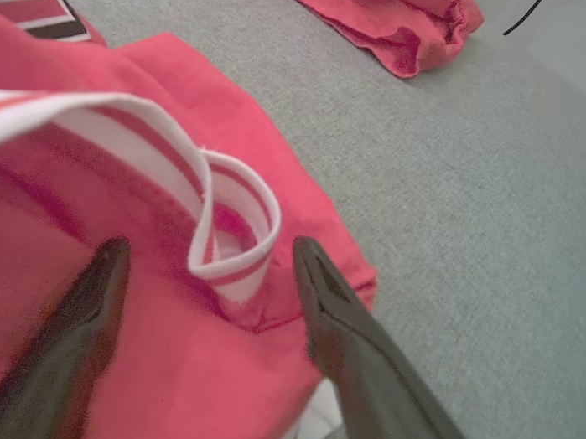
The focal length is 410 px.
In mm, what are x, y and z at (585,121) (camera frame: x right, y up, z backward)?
(240, 82, -383)

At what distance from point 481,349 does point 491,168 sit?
4.78 inches

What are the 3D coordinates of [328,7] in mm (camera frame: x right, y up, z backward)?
(20, 128, -252)

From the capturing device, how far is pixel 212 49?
193 millimetres

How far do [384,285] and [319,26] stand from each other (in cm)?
17.3

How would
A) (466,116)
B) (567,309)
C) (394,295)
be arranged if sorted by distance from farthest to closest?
(466,116) > (567,309) > (394,295)

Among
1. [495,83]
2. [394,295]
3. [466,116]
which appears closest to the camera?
[394,295]

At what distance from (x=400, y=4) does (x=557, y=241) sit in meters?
0.171

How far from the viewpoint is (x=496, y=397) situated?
0.164m

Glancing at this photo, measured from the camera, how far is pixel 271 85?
197 mm

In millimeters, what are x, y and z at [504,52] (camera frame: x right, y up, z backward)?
(187, 151, -405)

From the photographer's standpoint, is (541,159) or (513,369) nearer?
(513,369)

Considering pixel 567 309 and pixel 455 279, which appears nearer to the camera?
pixel 455 279

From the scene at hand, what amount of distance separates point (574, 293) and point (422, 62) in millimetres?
154

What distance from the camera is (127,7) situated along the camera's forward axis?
0.185m

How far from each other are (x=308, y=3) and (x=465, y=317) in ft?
0.649

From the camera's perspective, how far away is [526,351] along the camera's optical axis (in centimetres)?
18.6

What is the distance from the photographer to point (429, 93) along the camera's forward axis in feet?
0.892

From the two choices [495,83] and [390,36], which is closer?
[390,36]

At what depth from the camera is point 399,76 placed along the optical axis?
0.262m

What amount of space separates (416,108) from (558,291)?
118 mm

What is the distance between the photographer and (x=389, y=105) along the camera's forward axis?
23.9 cm

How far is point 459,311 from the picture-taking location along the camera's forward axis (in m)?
0.177
